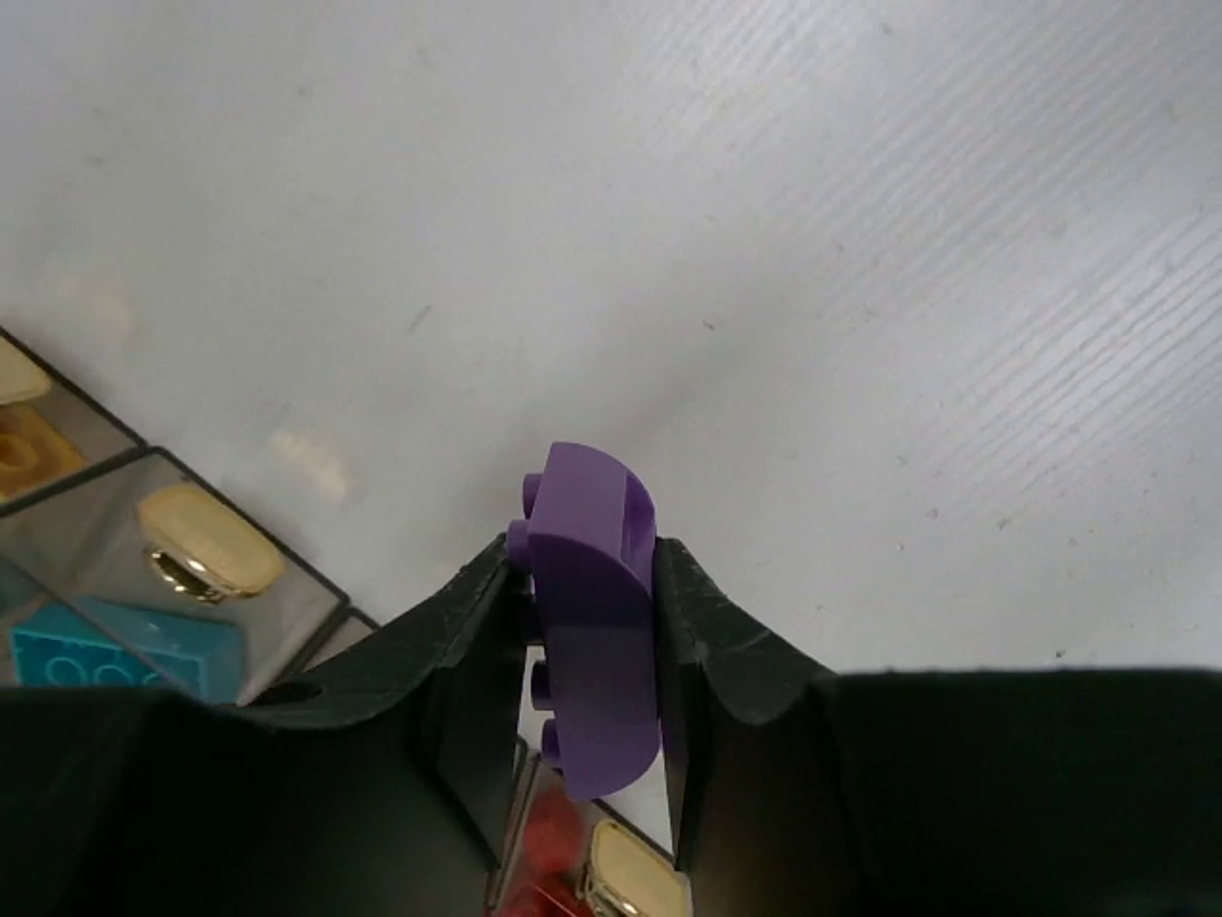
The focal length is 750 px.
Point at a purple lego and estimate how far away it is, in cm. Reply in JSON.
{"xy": [594, 612], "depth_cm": 12.5}
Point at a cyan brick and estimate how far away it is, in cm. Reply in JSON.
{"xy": [115, 652], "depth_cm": 23.2}
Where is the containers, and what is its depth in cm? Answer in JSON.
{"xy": [210, 541], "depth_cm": 20.1}
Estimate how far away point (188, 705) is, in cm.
3.7
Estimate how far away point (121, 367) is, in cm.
22.6
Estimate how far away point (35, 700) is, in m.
0.033
